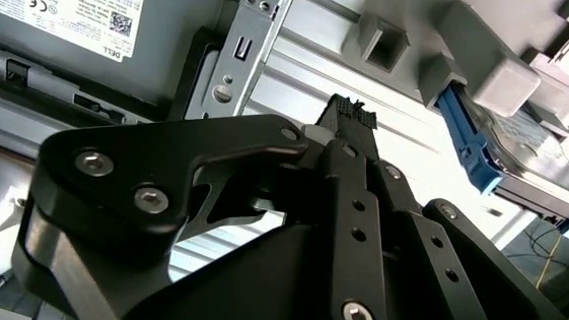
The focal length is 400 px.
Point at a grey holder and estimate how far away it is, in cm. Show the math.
Pixel: (477, 50)
Edges: (463, 76), (500, 39)
Size in pixels = sqrt((500 - 463)^2 + (76 - 39)^2) = 52 px
Physical size ≈ 2.9 cm
Distance from the camera = focal length * physical size / size in pixels = 400 * 2.9 / 52 = 22.3 cm
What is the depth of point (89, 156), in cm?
7.4
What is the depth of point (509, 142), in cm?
26.2
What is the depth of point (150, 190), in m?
0.074
